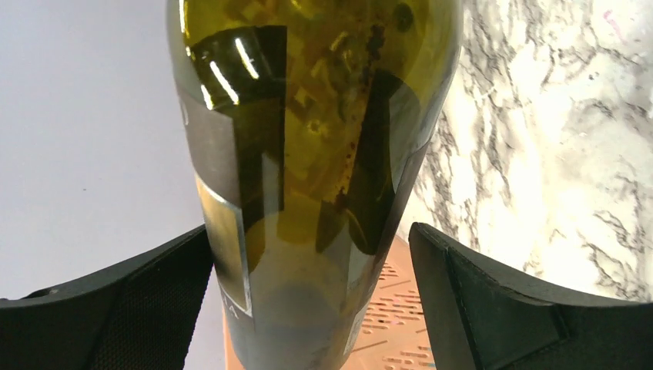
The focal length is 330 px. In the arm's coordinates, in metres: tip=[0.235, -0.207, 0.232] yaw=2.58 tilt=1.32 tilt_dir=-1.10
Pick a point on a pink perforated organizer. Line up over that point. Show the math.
Pink perforated organizer: at (390, 347)
Going straight down, the gripper lands at: (646, 184)
Offset right in the picture ≈ -0.089 m
Offset up in the picture ≈ -0.184 m
Picture right, in the arm's axes = (cos(yaw), sin(yaw)) = (cos(2.58), sin(2.58)) = (-0.846, 0.533)
Picture up, in the arm's axes = (-sin(yaw), cos(yaw)) = (-0.533, -0.846)
Move = offset right × picture right + offset up × picture up = -0.089 × (-0.846, 0.533) + (-0.184) × (-0.533, -0.846) = (0.173, 0.108) m
Target = tip + move = (0.235, -0.207) + (0.173, 0.108) = (0.408, -0.099) m
Length of the move = √(0.173² + 0.108²) = 0.204 m
Lined up to begin with (within 0.02 m)? 0.204 ≥ 0.02, so no
